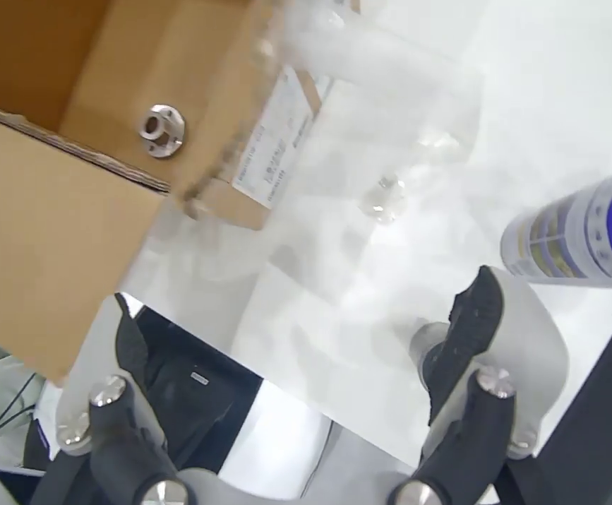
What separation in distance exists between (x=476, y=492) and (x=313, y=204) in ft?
0.988

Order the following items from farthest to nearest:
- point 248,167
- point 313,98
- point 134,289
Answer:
point 134,289 > point 313,98 > point 248,167

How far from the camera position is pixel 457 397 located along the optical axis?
0.077 meters

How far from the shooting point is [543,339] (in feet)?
0.260

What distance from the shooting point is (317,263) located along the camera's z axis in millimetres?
341

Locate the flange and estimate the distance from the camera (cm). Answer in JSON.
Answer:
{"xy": [162, 127], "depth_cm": 35.2}

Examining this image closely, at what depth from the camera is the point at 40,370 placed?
0.590 ft

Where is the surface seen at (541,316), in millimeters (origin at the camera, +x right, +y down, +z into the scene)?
(60, 16, 83)

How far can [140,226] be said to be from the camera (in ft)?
0.634

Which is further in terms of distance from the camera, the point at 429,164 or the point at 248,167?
the point at 429,164

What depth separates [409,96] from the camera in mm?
329

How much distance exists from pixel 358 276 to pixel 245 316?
0.127 metres

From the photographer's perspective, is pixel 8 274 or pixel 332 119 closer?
pixel 8 274

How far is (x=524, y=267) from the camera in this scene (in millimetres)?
263

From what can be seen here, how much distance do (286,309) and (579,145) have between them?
1.016 ft

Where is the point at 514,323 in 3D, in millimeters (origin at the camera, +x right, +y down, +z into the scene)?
(52, 18, 81)

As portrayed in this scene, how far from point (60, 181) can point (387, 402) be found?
31.7cm

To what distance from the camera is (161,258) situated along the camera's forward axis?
0.381 m
